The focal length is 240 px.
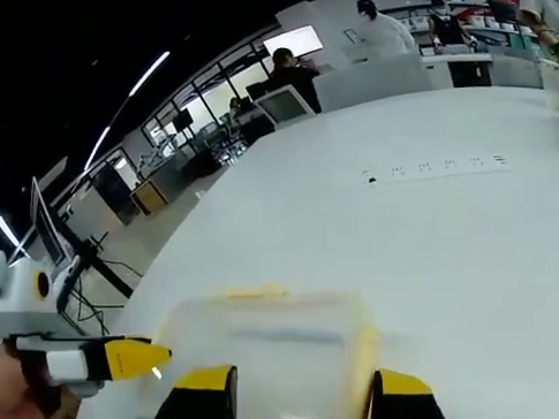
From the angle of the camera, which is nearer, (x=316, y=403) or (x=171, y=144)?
(x=316, y=403)

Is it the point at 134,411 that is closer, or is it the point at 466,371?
the point at 466,371

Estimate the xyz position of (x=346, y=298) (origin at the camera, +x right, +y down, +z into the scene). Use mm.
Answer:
(60, 79, 200)

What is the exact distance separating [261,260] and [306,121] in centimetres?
74.9

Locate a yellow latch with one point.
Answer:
(365, 362)

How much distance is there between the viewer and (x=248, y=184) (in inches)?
23.36

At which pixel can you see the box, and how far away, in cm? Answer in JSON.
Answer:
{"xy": [264, 362], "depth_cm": 17.2}

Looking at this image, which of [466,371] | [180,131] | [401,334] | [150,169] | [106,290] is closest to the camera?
[466,371]

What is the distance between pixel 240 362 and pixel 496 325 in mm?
218

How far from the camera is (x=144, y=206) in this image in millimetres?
4615

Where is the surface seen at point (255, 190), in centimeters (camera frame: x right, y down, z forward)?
(-5.4, -4.3, 54.0)

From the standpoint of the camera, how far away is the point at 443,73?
175.0cm

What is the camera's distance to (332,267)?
0.25 m

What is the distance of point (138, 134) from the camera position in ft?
17.65

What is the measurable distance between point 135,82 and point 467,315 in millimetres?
5066

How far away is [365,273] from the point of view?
218 mm

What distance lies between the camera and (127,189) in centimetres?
520.5

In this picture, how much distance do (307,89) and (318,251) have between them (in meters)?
1.91

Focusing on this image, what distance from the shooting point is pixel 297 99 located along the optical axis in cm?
178.2
